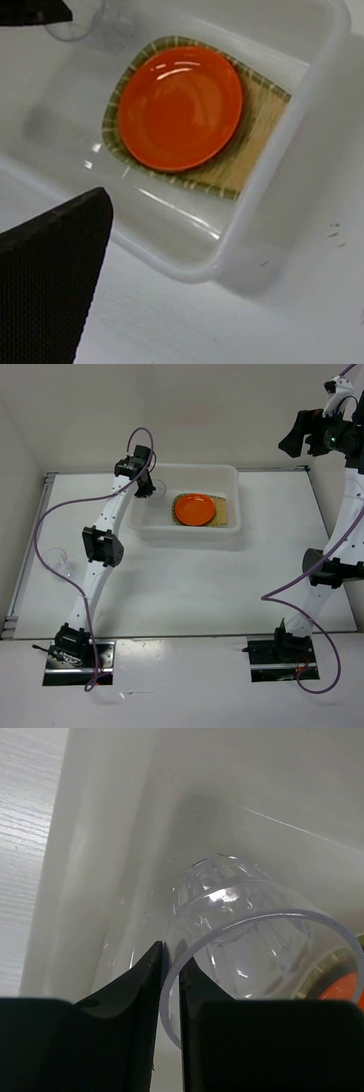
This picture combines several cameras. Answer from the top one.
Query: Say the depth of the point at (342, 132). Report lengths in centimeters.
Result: Depth: 58.5 cm.
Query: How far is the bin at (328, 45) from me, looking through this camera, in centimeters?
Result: The camera is 48.1 cm from the bin at (328, 45).
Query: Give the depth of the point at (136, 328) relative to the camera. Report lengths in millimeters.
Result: 614 mm from the camera.
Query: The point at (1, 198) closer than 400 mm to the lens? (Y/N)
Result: N.
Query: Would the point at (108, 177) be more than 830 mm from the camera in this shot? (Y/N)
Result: N.
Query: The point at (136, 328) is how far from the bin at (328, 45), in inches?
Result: It's about 14.8 in.
